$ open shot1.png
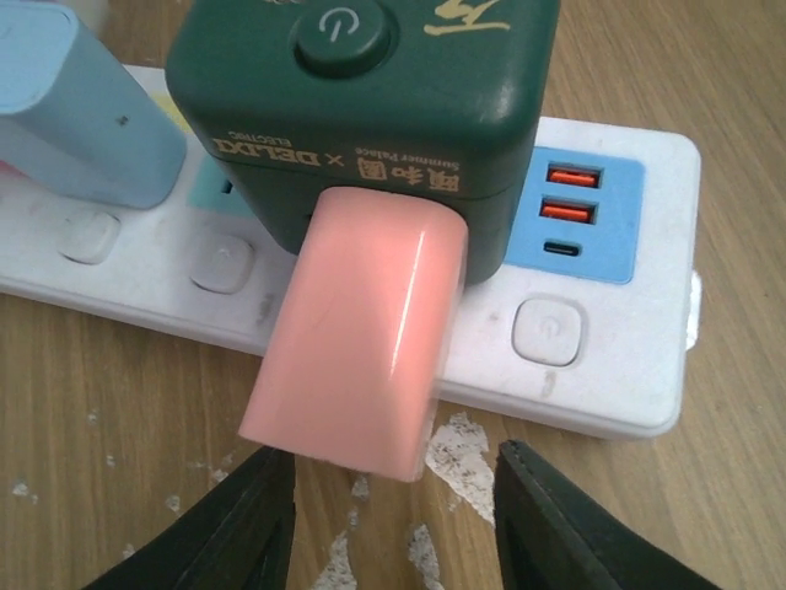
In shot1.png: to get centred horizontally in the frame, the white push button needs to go left.
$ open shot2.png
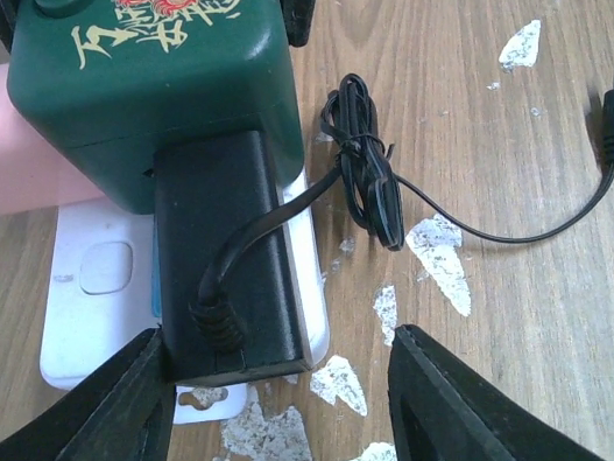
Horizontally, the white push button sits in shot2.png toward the left.
